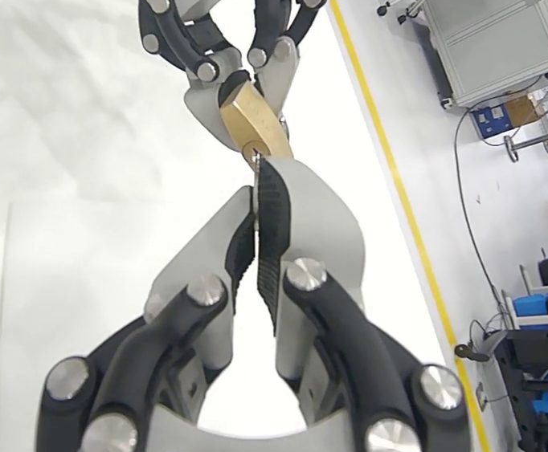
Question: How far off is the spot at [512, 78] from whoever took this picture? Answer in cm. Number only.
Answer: 280.3

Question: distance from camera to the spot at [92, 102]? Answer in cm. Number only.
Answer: 24.9

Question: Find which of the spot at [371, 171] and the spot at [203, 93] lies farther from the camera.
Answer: spot at [371, 171]

